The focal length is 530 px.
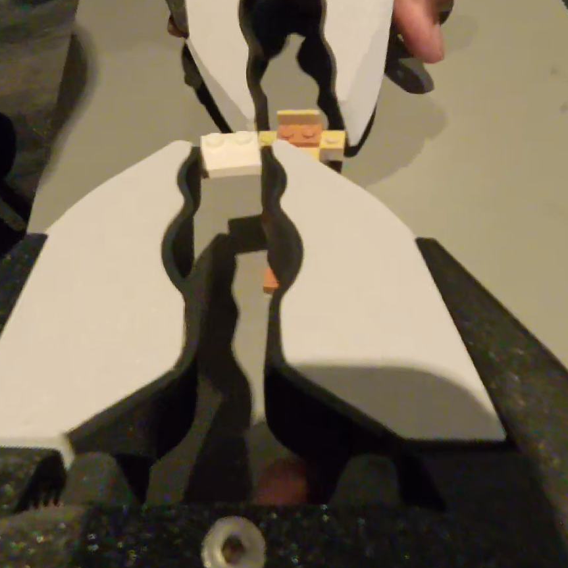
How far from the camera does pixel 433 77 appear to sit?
221 mm

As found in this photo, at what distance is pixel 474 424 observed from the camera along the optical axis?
0.07 m

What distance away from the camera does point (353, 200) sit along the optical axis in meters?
0.10

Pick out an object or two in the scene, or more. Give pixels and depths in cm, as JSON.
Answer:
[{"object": "white brick", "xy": [231, 154], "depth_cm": 13.7}]

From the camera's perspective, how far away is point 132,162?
0.757 feet

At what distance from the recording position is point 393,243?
9.6 cm

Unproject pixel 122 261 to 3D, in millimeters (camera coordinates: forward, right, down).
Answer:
(87, -27, -4)

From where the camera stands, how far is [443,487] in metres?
0.07

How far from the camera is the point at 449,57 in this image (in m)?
0.23

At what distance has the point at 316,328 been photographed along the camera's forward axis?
0.265 feet
